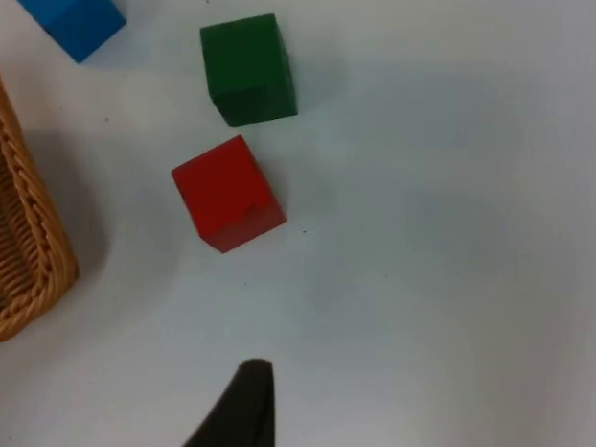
Operator: How far apart are the spot at pixel (104, 369) and the spot at pixel (167, 281) in real space, point to point? Roughly is fine.
Robot: Approx. 7 centimeters.
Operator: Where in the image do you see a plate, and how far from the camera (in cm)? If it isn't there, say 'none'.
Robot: none
Operator: Point to the green cube. If it isn't there, say 'none'.
Robot: (246, 67)
Operator: Tell me if the red cube is nearer to the camera than 70 centimeters. If it isn't there, say 'none'.
Robot: Yes.
